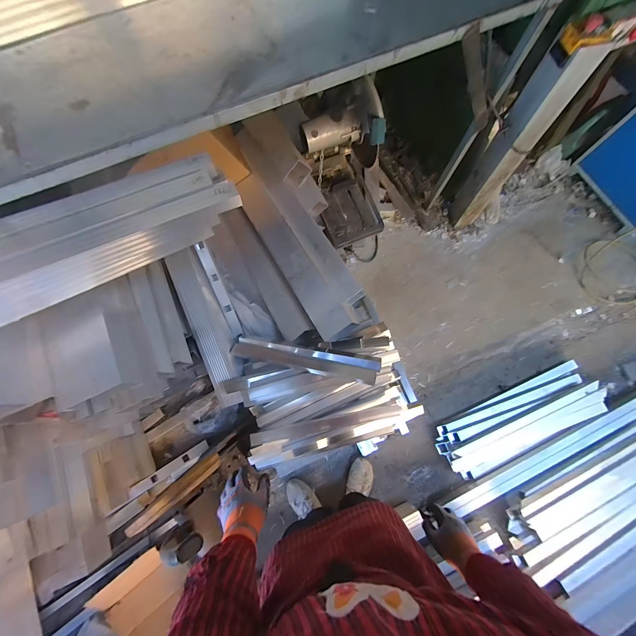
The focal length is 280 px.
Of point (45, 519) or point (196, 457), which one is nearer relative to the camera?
point (45, 519)

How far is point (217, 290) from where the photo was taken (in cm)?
107.6

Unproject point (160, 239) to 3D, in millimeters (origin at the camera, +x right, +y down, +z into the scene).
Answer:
(-385, -192, 691)

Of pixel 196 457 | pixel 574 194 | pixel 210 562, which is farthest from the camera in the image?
pixel 574 194

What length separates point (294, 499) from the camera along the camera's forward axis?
1.110 meters

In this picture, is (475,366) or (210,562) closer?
(210,562)

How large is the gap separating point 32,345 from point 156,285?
0.370 metres

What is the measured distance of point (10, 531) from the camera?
0.638 meters

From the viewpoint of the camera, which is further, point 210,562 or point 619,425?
point 619,425

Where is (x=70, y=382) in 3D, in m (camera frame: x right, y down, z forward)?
(-0.547, 0.143, 0.625)

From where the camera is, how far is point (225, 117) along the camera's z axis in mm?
567

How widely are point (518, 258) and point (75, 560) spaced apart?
1.990 m

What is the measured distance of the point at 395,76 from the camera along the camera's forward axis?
137.9 cm

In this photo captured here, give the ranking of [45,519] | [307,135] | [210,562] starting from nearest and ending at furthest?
[210,562], [45,519], [307,135]

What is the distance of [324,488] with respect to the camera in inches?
44.63

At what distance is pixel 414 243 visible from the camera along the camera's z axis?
1451 millimetres

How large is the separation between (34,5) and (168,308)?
2.346ft

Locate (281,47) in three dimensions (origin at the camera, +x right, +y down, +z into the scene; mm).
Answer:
(-78, -575, 601)

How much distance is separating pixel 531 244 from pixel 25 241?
1828mm

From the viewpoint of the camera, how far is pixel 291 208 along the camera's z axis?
1.070m

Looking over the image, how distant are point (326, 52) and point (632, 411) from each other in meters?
1.825

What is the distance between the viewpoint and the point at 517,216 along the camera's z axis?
1513 millimetres

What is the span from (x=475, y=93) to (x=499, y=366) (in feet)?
3.451
